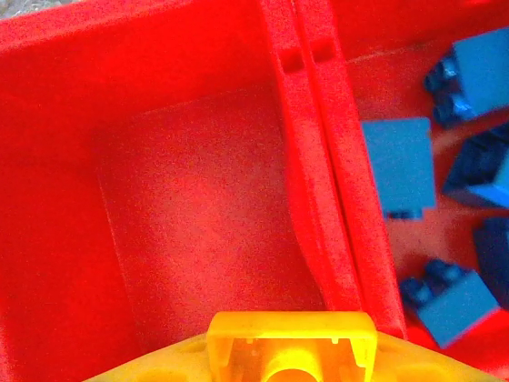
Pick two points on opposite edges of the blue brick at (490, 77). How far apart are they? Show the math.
Actual size ≈ 3.2 cm
Endpoints: (478, 36), (500, 107)
Size in pixels = sqrt((500 - 478)^2 + (107 - 36)^2) = 74 px
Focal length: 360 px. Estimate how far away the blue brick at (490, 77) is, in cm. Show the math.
Depth = focal length * actual size / size in pixels = 360 * 3.2 / 74 = 15.6 cm
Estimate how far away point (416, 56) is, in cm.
17.9
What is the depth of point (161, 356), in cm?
7.6
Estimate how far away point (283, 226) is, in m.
0.182
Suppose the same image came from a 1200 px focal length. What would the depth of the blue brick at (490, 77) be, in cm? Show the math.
Depth = focal length * actual size / size in pixels = 1200 * 3.2 / 74 = 51.9 cm
